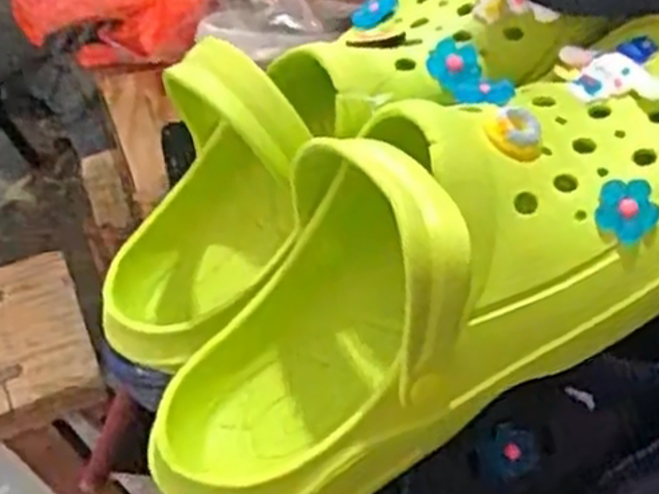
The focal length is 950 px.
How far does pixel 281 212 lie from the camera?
1.589 feet

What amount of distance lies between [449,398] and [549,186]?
8.8 centimetres

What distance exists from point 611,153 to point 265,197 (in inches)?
7.25

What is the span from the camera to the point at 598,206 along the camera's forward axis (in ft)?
1.147

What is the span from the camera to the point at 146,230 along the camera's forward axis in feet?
1.618

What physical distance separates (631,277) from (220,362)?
0.181 m

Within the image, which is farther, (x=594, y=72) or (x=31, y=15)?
(x=31, y=15)

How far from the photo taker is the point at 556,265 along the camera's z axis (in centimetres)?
34.6

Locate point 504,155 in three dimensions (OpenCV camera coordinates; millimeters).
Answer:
(65, -34, 350)

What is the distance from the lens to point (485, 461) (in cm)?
42.3

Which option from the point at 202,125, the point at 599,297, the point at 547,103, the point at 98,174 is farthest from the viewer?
the point at 98,174

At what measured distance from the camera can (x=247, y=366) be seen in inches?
16.51

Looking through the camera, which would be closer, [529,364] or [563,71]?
[529,364]

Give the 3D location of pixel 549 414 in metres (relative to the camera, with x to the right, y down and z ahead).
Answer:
(0.100, 0.076, 0.421)

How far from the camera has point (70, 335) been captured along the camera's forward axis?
32.05 inches

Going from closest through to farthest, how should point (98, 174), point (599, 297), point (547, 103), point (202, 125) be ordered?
1. point (599, 297)
2. point (547, 103)
3. point (202, 125)
4. point (98, 174)

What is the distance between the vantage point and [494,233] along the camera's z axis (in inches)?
13.44

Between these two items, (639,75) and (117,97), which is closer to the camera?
(639,75)

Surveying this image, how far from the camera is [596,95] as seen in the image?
1.262ft

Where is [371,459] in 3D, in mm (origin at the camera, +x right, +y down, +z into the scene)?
(16, 79, 354)

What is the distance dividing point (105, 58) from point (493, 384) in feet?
2.075

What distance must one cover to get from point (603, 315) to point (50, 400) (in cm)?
54.6

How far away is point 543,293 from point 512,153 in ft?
0.178
